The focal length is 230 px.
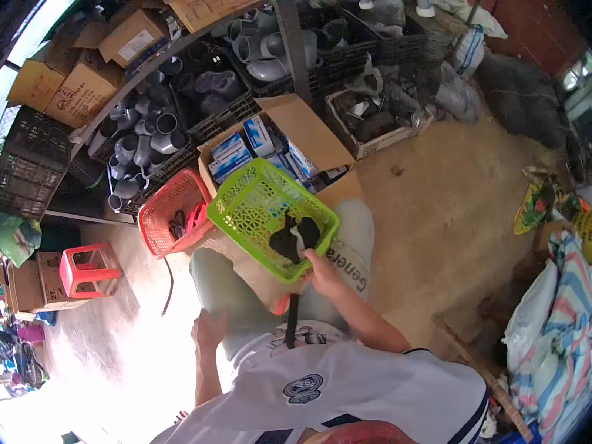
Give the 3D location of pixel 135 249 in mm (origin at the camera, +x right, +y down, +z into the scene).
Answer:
(-1058, 181, 1226)

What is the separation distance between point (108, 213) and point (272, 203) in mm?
1435

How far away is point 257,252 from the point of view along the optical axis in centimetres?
61.0

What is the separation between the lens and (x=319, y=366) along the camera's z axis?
11.97 inches

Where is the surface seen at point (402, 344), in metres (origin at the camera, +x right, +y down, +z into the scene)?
(0.222, 0.251, 0.386)

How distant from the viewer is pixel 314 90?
0.982m

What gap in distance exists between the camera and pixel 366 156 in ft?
3.683

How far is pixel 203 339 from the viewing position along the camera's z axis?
1.524ft

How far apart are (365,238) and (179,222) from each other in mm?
1051

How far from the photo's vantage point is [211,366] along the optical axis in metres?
0.425

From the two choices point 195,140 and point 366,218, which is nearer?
point 366,218

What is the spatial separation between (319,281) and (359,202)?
238 millimetres

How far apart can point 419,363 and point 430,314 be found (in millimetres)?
973

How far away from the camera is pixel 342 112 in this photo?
97.6 cm

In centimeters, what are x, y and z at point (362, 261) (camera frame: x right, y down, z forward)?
(16.9, 10.0, 55.6)

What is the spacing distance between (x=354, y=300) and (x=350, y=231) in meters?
0.176

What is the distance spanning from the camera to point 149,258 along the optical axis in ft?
3.940

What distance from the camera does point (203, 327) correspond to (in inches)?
19.54

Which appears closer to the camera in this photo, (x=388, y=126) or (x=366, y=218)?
(x=366, y=218)

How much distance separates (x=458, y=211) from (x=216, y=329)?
1341 millimetres
